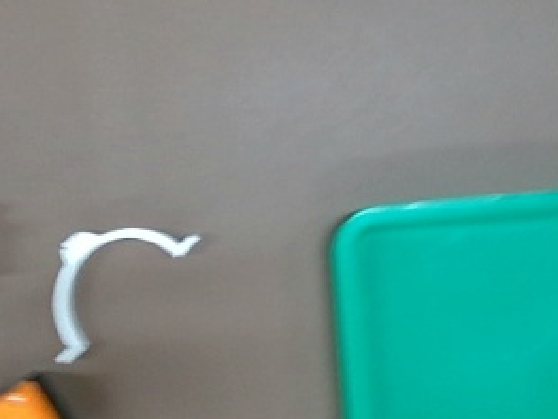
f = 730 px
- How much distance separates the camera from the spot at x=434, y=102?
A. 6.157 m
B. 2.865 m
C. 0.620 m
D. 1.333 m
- C
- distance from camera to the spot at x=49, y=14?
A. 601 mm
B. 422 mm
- A
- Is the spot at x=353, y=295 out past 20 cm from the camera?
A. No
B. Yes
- B
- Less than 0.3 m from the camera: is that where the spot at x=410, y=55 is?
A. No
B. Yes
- A
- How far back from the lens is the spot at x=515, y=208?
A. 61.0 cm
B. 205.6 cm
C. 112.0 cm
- A
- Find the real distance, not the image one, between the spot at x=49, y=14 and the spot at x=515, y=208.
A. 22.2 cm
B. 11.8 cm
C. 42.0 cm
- C
